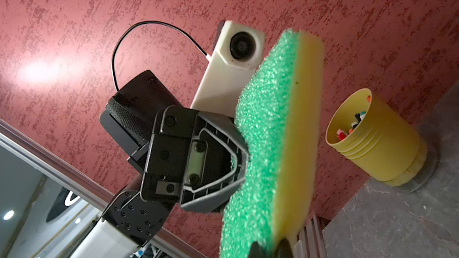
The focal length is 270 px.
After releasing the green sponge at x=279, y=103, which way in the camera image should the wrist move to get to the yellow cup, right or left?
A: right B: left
A
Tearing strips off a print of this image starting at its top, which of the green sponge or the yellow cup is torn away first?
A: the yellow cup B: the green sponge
B
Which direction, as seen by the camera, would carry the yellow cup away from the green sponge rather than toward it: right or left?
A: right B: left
A
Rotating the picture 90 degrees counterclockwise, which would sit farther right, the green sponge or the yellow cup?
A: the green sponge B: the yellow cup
B
